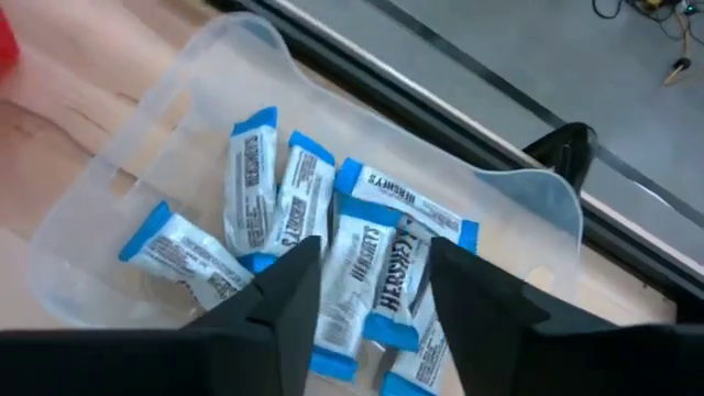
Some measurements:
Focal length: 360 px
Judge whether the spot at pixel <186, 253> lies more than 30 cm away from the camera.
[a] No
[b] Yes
a
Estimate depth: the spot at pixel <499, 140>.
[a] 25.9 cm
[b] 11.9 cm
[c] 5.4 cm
a
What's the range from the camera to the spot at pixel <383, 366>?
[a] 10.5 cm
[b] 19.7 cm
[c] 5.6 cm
b
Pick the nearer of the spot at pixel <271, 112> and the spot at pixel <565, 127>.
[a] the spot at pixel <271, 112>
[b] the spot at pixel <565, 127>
a
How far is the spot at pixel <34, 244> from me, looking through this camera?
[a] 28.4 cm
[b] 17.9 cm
b
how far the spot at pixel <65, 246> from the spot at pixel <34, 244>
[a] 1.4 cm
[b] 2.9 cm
a
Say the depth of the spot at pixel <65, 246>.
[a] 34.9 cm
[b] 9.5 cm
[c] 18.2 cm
c
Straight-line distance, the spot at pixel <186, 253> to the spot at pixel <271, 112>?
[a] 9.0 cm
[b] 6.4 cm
a
